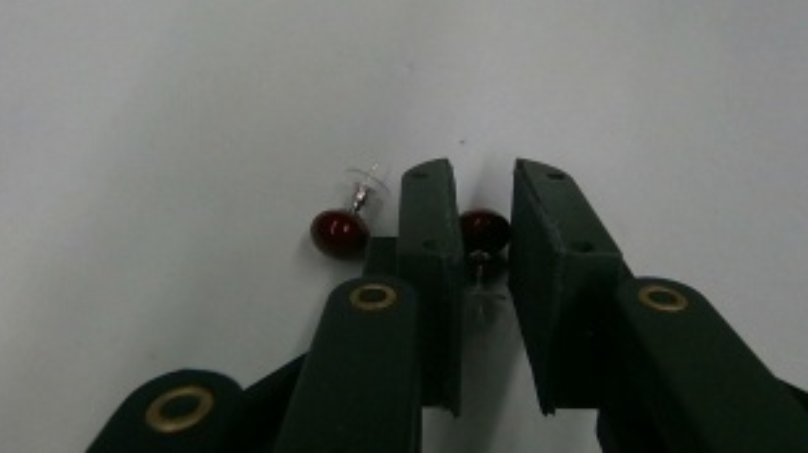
The real-world width of the dark red bead at pixel x=337, y=230 is close to 1.1 centimeters.
The camera sees the dark red bead at pixel x=337, y=230 at a depth of 10.9 centimeters.
